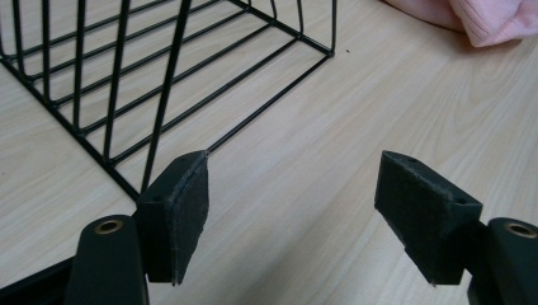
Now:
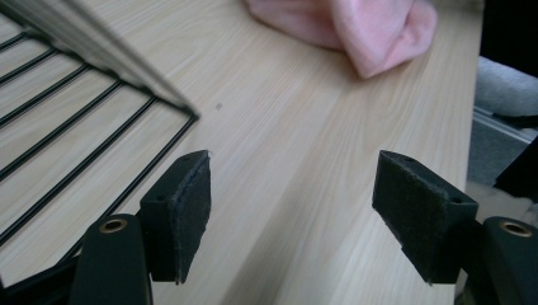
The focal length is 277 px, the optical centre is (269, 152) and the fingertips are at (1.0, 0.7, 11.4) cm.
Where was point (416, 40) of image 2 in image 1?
[527, 24]
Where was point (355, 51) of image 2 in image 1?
[470, 21]
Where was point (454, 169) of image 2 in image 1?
out of view
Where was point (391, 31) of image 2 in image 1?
[505, 11]
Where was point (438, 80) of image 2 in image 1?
out of view
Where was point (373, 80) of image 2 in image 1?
[480, 53]
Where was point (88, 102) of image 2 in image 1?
[245, 35]
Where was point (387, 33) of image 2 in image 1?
[501, 13]
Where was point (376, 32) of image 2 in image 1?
[491, 8]
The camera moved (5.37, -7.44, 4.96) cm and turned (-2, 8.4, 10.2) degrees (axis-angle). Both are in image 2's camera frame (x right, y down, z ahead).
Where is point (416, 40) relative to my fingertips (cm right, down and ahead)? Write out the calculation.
In image 1: (527, 24)
Lens distortion: small
Without the rotation = (527, 24) rotated by (2, -8.4, -10.2) degrees = (440, -10)
Shift in y = -10 - 40 = -50 px
Pixels from centre = -10 - 152 = -162 px
Depth = (focal length * move down - pixels from centre * move ahead) / shift = (277 * (-7.44) - (-162) * 4.96) / (-50) = (-2060.88 - (-803.52)) / (-50) = -1257.36 / (-50) = 25.1 cm
Right of the camera ~ 13.5 cm
Down from the camera ~ -10.4 cm
From the fingertips = (right, down, depth) - fingertips = (13.5, -10.4, 25.1) - (1.0, 0.7, 11.4) = (12.5, -11.1, 13.7) cm
Would closing now pinch that exact spot? no
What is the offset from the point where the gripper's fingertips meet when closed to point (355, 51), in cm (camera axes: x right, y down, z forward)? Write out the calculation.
In image 1: (470, 21)
Lens distortion: small
Without the rotation = (470, 21) rotated by (2, -8.4, -10.2) degrees = (392, -8)
Shift in y = -8 - 51 = -59 px
Pixels from centre = -8 - 152 = -160 px
Depth = (focal length * move down - pixels from centre * move ahead) / shift = (277 * (-7.44) - (-160) * 4.96) / (-59) = (-2060.88 - (-793.6)) / (-59) = -1267.28 / (-59) = 21.5 cm
Right of the camera = (x - centre x) * depth / focal length = (355 - 269) * 21.5 / 277 = 6.7 cm
Down from the camera = (y - centre y) * depth / focal length = (51 - 152) * 21.5 / 277 = -7.8 cm
From the fingertips = (right, down, depth) - fingertips = (6.7, -7.8, 21.5) - (1.0, 0.7, 11.4) = (5.7, -8.5, 10.1) cm
Would closing now pinch that exact spot? no
